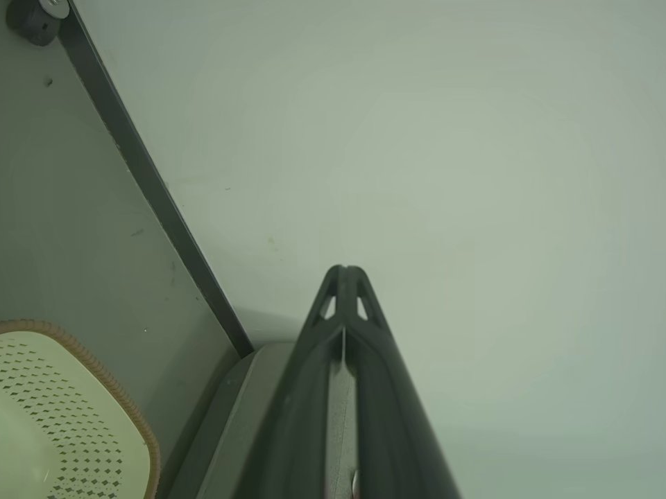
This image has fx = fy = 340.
I'd like to know which is nearer the camera: the spot at [254, 131] or the spot at [25, 421].
A: the spot at [25, 421]
B: the spot at [254, 131]
=> A
I'd like to know which is nearer the camera: the spot at [173, 380] or the spot at [37, 439].
A: the spot at [37, 439]
B: the spot at [173, 380]
=> A
I want to know how far the spot at [445, 39] is from the camera.
A: 13 cm
B: 24 cm
C: 45 cm
D: 84 cm
=> C
Is the spot at [330, 120] less than 30 cm from the camera?
A: Yes
B: No
=> B
Tell me the distance from the viewpoint to the spot at [191, 241].
A: 553 cm
B: 279 cm
C: 71 cm
D: 140 cm
=> C
